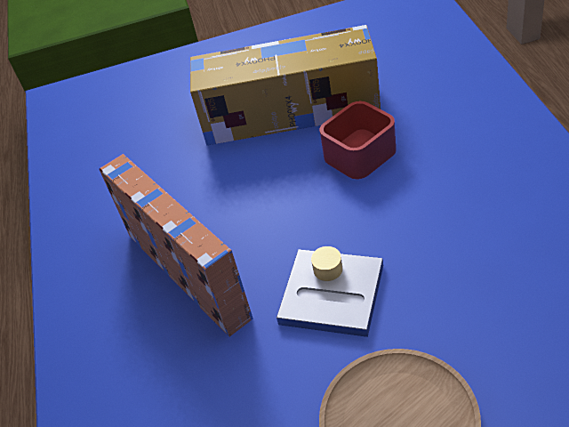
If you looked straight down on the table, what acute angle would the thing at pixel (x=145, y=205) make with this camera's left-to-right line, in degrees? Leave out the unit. 50
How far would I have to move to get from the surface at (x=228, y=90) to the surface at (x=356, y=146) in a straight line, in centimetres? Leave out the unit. 16.5
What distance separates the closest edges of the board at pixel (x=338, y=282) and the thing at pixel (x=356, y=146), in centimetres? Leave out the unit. 12.1
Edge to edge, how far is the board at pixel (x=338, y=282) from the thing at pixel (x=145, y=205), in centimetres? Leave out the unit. 2.7
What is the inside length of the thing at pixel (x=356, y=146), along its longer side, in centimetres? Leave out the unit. 6.5
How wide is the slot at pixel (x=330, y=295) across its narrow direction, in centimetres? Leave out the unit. 1.3
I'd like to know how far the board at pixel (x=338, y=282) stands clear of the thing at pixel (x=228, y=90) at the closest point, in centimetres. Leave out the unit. 20.5
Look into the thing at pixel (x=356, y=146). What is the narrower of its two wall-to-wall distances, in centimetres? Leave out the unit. 5.8
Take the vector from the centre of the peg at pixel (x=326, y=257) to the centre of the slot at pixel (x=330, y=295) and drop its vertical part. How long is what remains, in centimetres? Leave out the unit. 3.3
